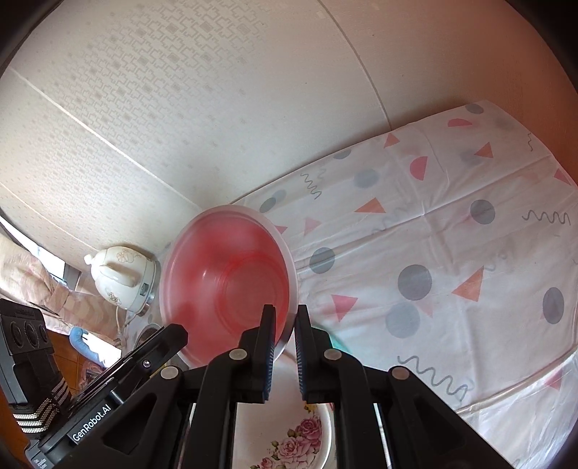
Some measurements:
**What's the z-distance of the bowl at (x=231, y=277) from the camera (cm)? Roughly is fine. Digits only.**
19

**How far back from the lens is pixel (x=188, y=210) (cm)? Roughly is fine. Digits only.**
43

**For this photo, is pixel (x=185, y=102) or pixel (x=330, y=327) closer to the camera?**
pixel (x=330, y=327)

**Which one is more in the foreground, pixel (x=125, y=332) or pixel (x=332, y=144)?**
pixel (x=332, y=144)

